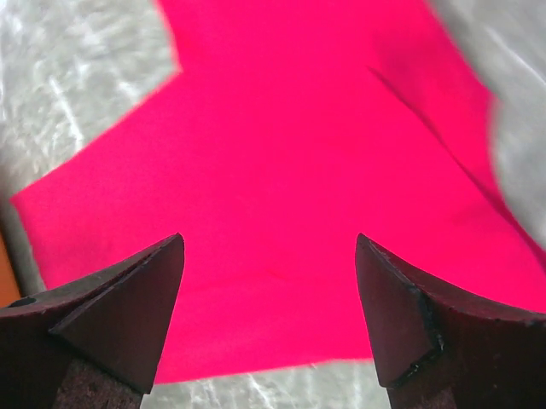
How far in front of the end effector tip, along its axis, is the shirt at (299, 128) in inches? 6.7 inches
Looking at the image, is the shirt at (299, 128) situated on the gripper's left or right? Right
